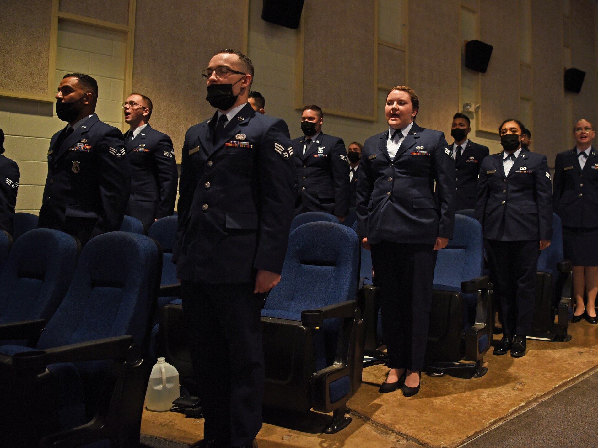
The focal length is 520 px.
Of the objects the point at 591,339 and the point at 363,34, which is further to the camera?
the point at 363,34

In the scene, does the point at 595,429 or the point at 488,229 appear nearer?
the point at 595,429

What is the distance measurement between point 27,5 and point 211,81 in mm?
2931

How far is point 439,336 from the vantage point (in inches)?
99.1

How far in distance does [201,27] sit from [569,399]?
13.0ft

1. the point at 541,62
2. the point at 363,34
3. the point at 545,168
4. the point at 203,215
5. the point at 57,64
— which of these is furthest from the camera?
the point at 541,62

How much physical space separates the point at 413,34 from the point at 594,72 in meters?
5.21

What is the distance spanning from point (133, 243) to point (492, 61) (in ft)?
23.7

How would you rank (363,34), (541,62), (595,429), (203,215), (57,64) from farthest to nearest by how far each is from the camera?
(541,62), (363,34), (57,64), (595,429), (203,215)

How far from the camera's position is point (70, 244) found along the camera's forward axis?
1818 mm

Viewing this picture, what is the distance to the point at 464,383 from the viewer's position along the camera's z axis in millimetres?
2508

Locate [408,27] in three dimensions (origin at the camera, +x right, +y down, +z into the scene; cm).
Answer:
(134, -240, 635)

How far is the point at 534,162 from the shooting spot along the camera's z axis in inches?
120

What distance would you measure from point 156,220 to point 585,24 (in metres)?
9.58

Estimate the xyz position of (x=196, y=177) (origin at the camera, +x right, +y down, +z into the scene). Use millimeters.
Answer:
(-326, -148, 1661)

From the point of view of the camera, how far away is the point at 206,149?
1.63 metres

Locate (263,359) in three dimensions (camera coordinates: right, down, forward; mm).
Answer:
(-112, 430, 1654)

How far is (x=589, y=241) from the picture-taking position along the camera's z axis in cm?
388

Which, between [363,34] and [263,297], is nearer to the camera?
[263,297]

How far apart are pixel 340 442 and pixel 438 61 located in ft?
19.3

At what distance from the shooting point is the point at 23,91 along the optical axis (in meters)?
3.78

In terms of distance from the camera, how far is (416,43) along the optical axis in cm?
646

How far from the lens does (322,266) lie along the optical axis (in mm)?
2165
